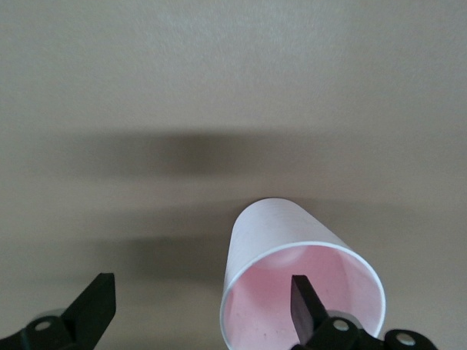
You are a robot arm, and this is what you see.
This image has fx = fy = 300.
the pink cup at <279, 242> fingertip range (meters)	0.053
